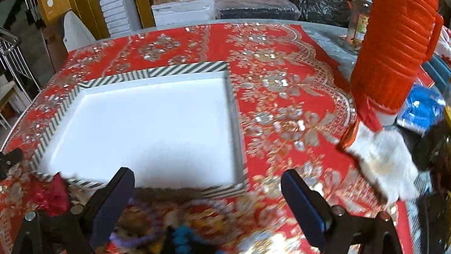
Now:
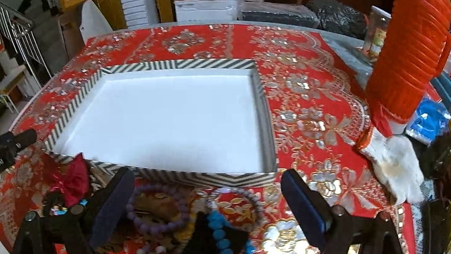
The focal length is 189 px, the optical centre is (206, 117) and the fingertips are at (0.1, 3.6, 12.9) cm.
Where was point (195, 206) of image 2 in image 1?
[168, 218]
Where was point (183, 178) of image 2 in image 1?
[154, 192]
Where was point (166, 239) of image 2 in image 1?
[139, 253]
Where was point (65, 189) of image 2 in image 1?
[49, 207]
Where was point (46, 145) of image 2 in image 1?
[31, 165]
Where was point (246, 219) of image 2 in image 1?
[218, 231]
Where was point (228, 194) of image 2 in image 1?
[200, 206]
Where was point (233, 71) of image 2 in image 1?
[207, 75]
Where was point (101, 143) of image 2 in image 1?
[80, 159]
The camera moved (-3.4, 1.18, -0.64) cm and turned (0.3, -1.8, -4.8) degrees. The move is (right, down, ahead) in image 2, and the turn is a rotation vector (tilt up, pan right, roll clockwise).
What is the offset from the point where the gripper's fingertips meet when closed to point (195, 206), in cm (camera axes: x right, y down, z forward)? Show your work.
Same point in image 1: (168, 218)
Lens distortion: too large to triangulate
Depth ≈ 19.0 cm
Right of the camera ≈ -1.2 cm
Down from the camera ≈ 9.7 cm
From the fingertips = (right, down, depth) − fingertips = (-1.2, 9.7, 19.0) − (0.1, 3.6, 12.9) = (-1.3, 6.1, 6.1) cm
Between the fingers? no
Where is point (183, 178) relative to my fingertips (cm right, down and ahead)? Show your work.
Same point in image 1: (154, 192)
Lens distortion: too large to triangulate
Depth ≈ 19.2 cm
Right of the camera ≈ -2.4 cm
Down from the camera ≈ 6.5 cm
From the fingertips = (right, down, depth) − fingertips = (-2.4, 6.5, 19.2) − (0.1, 3.6, 12.9) = (-2.5, 2.9, 6.3) cm
Between the fingers? no
